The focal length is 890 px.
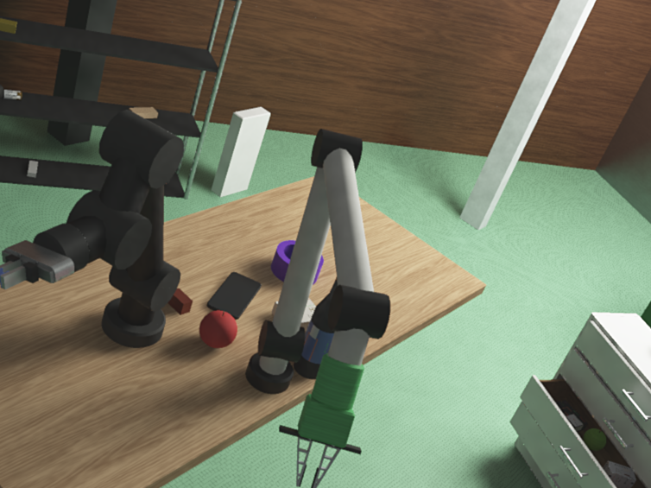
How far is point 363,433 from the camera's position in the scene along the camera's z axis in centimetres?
279.9

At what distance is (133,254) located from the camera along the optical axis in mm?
1334

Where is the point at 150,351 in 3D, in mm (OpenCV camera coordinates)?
(-315, 195, 1610)

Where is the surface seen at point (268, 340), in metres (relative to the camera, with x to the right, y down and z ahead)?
(-0.100, 0.169, 1.561)

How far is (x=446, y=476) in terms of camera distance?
2.76m

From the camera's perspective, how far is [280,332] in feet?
5.15

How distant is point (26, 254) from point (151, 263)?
1.026 feet

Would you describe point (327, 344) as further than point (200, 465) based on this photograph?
No

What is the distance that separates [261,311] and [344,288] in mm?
610

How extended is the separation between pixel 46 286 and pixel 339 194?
63.3 centimetres

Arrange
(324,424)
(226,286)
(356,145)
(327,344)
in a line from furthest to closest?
1. (226,286)
2. (327,344)
3. (356,145)
4. (324,424)

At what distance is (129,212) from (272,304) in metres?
0.59

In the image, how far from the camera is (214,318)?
1644 mm

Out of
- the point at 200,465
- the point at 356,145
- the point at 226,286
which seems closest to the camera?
the point at 356,145

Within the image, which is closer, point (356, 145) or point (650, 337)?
point (356, 145)

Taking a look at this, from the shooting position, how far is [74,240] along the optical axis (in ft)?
4.06

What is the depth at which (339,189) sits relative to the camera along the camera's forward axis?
1394 mm

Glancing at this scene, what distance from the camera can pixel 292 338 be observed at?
1.57m

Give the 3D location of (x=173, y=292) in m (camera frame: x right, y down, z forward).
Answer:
(-0.274, 0.087, 1.607)

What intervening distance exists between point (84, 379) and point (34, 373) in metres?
0.08

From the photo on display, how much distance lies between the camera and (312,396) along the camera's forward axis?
1.24 m

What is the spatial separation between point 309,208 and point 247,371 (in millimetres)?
334
